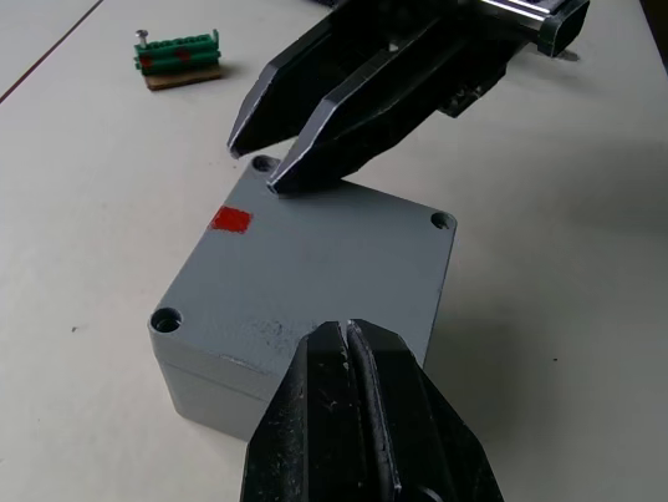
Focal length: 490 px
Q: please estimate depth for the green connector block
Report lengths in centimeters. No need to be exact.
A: The camera is 27 cm from the green connector block.
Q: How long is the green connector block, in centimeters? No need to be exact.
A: It's 5 cm long.
